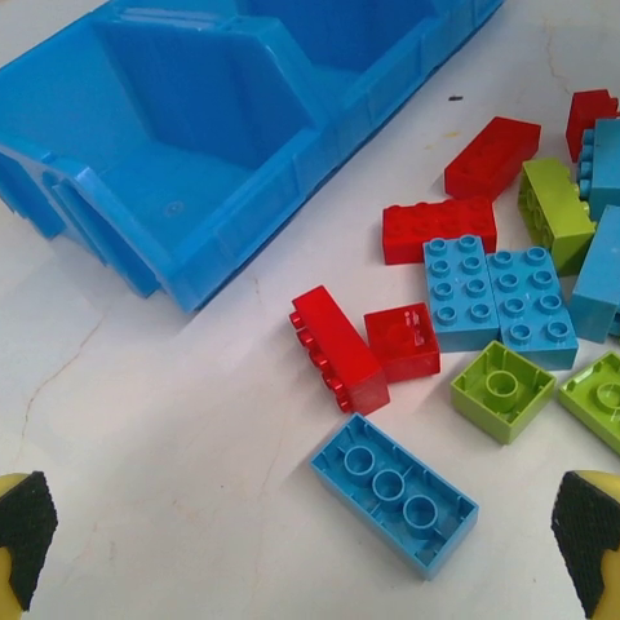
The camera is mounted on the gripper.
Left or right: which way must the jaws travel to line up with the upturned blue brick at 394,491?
right
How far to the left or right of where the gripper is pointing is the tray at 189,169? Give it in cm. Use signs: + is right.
-9
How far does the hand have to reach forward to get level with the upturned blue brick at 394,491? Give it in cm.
9
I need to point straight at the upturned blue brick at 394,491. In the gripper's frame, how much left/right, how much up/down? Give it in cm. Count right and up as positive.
[4, -9]
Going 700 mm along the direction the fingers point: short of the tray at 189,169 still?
No
